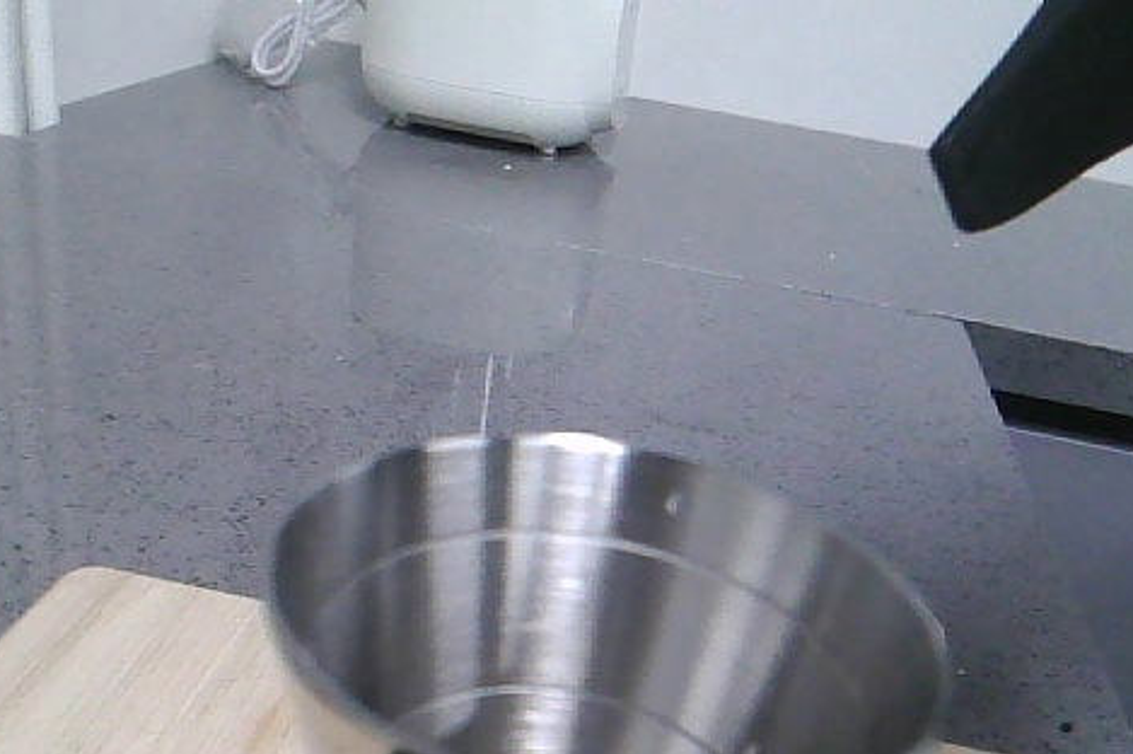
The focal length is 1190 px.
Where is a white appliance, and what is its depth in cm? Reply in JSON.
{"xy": [515, 71], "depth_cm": 89.6}
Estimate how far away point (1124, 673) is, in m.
0.801
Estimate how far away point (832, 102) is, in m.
1.196
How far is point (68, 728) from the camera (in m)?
0.274
